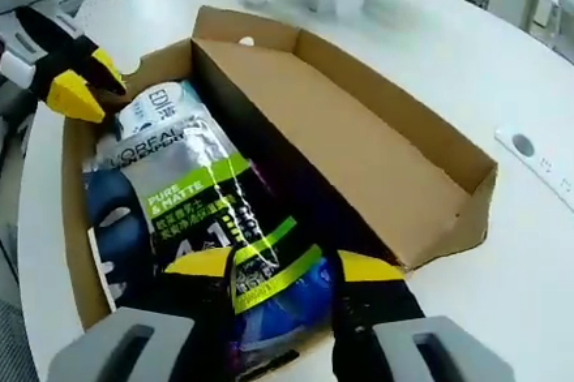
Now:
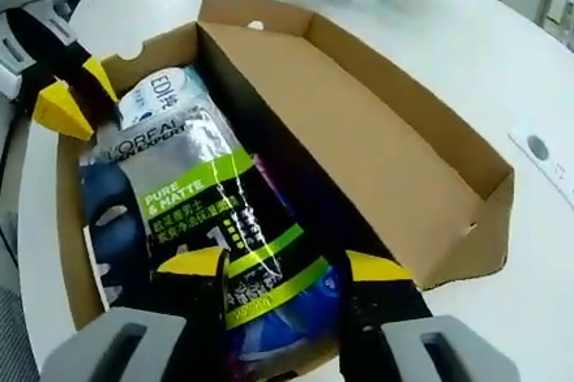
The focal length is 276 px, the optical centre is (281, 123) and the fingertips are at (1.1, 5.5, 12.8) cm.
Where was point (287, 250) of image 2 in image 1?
[283, 241]
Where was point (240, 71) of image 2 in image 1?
[234, 82]
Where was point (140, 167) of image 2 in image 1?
[141, 172]
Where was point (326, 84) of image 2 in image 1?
[315, 94]
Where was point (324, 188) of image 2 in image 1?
[316, 184]
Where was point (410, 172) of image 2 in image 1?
[396, 171]
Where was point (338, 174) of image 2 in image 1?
[329, 173]
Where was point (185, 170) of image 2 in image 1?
[185, 173]
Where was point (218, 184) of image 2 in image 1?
[216, 185]
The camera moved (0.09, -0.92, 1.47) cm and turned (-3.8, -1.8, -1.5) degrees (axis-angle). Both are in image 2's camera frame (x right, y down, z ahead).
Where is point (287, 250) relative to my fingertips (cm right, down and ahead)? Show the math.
Match in image 1: (283, 241)
Lens distortion: small
Without the rotation = (283, 241) rotated by (3.8, 1.8, 1.5) degrees = (289, 220)
Parallax in y = 220 − 250 = -30 px
Pixels from centre = 220 − 123 = 97 px
Depth = (focal length × move down − pixels from centre × move ahead) / parallax = (276 × (-0.92) − 97 × 1.47) / (-30) = (-253.92 − 142.59) / (-30) = -396.51 / (-30) = 13.2 cm
Right of the camera ≈ 0.3 cm
Down from the camera ≈ 6.6 cm
Offset = (right, down, depth) − fingertips = (0.3, 6.6, 13.2) − (1.1, 5.5, 12.8) = (-0.8, 1.1, 0.4) cm
Would the fingertips close on that exact spot? maybe
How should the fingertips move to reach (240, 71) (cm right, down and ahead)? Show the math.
Match in image 1: (234, 82)
Lens distortion: small
Without the rotation = (234, 82) rotated by (3.8, 1.8, 1.5) degrees = (244, 62)
Parallax in y = 62 − 71 = -9 px, too small to triangulate
Depth by eye ≈ 19.8 cm
Right of the camera ≈ -3.0 cm
Down from the camera ≈ -3.9 cm
Offset = (right, down, depth) − fingertips = (-3.0, -3.9, 19.8) − (1.1, 5.5, 12.8) = (-4.1, -9.4, 7.0) cm
Would the fingertips close on that exact spot? no
